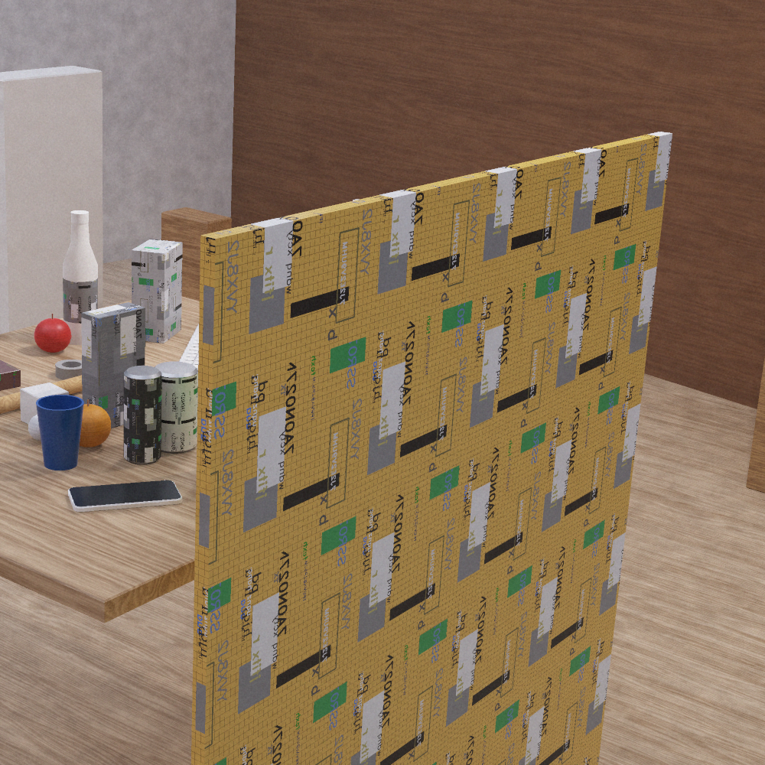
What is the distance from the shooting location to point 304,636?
181.9cm

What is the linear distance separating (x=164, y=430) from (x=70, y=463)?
0.146m

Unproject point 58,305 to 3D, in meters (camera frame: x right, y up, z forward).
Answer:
(-0.974, 0.231, 4.581)

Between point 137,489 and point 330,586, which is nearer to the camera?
point 330,586

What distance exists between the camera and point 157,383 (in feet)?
7.011

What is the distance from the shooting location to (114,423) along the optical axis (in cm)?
229.8

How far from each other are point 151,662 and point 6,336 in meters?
0.798

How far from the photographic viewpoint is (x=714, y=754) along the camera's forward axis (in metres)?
2.902

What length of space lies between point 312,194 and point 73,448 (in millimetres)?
4065

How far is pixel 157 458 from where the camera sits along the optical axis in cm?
217.7

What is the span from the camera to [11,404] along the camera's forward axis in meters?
2.328

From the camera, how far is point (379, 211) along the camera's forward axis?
68.45 inches

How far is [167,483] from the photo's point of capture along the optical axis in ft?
6.856

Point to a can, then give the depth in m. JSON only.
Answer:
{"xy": [142, 415], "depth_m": 2.140}

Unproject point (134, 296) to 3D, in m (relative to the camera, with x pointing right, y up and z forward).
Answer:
(-0.439, 0.152, 2.691)

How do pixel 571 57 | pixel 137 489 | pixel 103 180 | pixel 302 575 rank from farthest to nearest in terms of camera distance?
pixel 103 180 → pixel 571 57 → pixel 137 489 → pixel 302 575

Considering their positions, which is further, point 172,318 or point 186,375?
point 172,318

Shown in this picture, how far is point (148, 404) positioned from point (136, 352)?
7.13 inches
